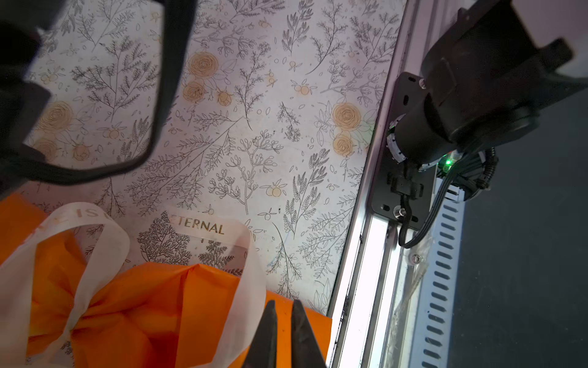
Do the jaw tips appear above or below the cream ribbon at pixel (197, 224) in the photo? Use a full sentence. The jaw tips appear below the cream ribbon at pixel (197, 224) in the photo.
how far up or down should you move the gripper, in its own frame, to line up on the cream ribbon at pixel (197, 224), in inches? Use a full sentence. The TCP, moving up or down in the tool frame to center on the cream ribbon at pixel (197, 224), needs to go 1.7 in down.
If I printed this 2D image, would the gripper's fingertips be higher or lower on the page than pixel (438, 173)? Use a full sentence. The gripper's fingertips are lower in the 2D image.
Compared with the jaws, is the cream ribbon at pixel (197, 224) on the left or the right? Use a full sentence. The cream ribbon at pixel (197, 224) is positioned to the gripper's left.
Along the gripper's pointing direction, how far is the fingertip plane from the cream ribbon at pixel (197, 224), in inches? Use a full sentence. The approach-axis offset between the TCP and the cream ribbon at pixel (197, 224) is 5.1 in.
